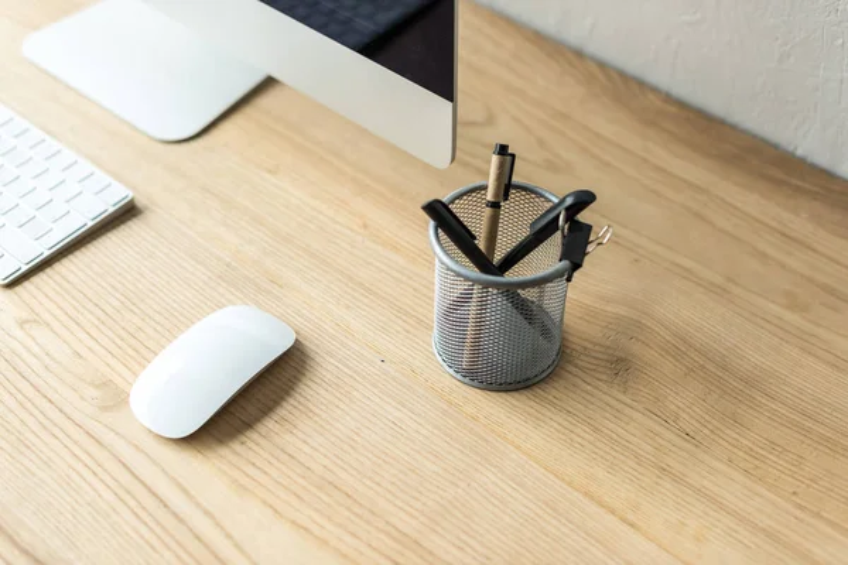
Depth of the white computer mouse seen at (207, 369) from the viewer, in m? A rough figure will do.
It's about 0.83m away.
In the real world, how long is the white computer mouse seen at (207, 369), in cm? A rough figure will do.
I'd say 11cm.
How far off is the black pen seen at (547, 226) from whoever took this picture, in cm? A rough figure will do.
The black pen seen at (547, 226) sits about 79cm away.
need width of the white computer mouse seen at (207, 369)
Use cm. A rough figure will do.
5cm, roughly.
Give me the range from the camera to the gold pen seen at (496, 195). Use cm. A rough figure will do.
About 80cm from the camera.
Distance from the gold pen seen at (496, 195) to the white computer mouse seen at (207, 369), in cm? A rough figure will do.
It comes to 21cm.
